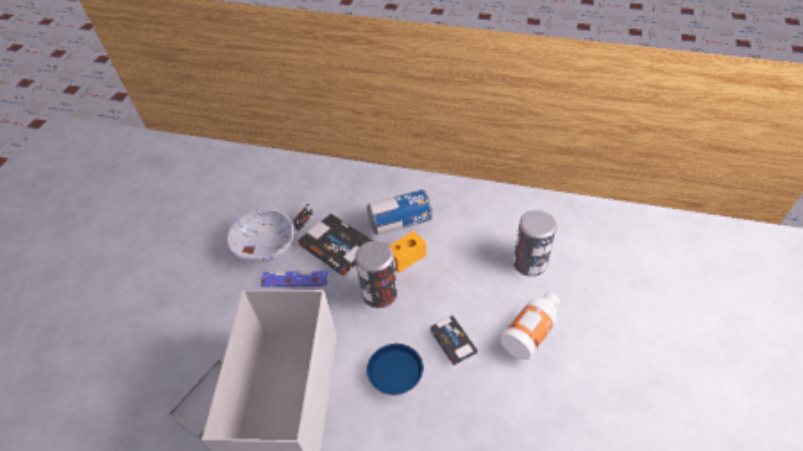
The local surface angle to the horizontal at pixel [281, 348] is 0°.
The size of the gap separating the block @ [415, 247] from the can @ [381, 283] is 2.7 cm.
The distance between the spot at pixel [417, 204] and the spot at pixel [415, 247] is 9.6 cm.
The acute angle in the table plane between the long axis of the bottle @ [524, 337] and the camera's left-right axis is 51°.
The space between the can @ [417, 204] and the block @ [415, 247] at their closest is 3.0 cm.
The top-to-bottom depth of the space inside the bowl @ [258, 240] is 3.5 cm.
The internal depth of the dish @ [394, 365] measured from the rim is 1.2 cm.
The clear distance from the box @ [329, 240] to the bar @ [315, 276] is 1.1 cm.
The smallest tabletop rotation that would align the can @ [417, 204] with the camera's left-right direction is 18°.
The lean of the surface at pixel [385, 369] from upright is 89°.
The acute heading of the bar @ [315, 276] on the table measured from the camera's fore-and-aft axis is 85°.
